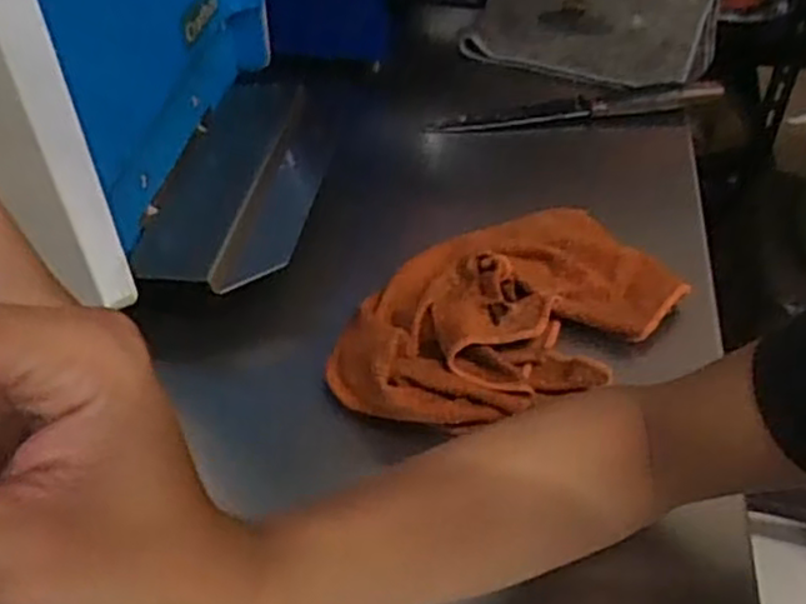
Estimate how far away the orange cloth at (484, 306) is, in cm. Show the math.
Edges: (324, 379), (666, 266)
Physical size parallel to the image plane ≈ 20.9 cm
Size in the image = sqrt((666 - 324)^2 + (379 - 266)^2) = 360 px
Focal length ≈ 830 px
Distance from the camera = focal length * physical size / size in the image = 830 * 20.9 / 360 = 48.2 cm
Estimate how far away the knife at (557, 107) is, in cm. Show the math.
Edges: (426, 128), (723, 92)
Physical size parallel to the image plane ≈ 23.9 cm
Size in the image = sqrt((723 - 426)^2 + (128 - 92)^2) = 299 px
Distance from the camera = focal length * physical size / size in the image = 830 * 23.9 / 299 = 66.3 cm
